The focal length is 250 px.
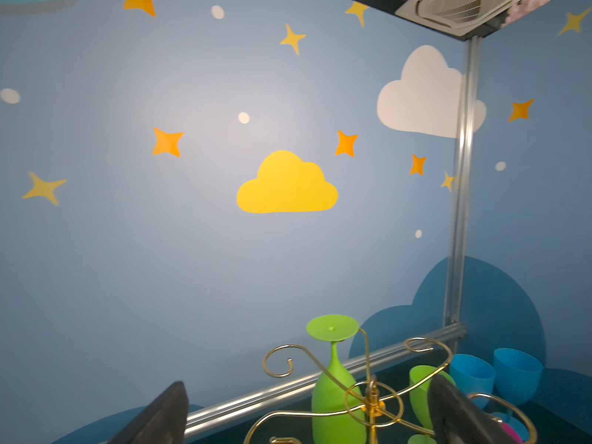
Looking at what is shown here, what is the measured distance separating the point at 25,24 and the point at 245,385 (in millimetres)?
713

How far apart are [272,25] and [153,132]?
1.015 ft

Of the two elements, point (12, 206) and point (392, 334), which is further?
point (392, 334)

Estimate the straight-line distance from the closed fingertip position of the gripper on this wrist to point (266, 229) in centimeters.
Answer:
48.7

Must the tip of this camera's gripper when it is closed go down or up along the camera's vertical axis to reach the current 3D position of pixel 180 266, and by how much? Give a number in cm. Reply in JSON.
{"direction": "down", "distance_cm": 2.6}

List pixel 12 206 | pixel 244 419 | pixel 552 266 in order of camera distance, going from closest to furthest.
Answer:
pixel 12 206, pixel 244 419, pixel 552 266

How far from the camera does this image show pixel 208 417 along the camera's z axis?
1.655 ft

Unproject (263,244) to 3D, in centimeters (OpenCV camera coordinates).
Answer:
(-7.2, 5.2, 56.9)

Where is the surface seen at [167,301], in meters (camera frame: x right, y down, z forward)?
(-0.258, 0.151, 0.500)

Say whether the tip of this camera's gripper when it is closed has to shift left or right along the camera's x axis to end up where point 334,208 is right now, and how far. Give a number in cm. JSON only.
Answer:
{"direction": "right", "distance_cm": 9.6}

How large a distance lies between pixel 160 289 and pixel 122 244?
4.04 inches

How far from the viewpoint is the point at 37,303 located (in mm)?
427

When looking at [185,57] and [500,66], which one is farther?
[500,66]

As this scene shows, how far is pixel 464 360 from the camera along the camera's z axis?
52.5cm

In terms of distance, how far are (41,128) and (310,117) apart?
470 millimetres

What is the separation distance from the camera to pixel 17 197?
41.4 centimetres

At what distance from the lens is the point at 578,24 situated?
1.854 feet

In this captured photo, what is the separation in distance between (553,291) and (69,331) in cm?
106.6

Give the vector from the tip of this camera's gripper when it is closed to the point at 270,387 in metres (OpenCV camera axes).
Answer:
(-0.065, 0.328, 0.506)

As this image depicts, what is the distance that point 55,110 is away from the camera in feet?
1.400

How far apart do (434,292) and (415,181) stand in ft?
1.200

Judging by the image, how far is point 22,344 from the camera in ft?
1.383

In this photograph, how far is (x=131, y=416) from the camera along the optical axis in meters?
0.489

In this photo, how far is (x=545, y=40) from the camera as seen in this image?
2.017 feet

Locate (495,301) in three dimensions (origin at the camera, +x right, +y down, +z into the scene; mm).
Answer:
(608, 225, 713)

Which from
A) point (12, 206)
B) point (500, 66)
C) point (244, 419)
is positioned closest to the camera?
point (12, 206)
